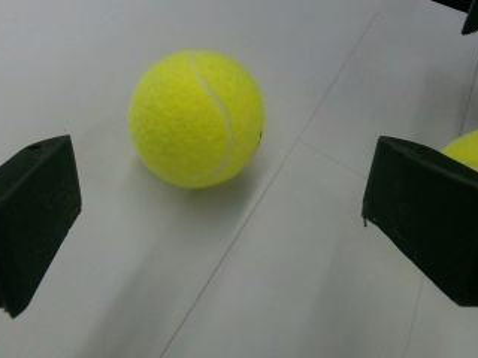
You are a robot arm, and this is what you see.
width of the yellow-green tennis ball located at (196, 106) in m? 0.060
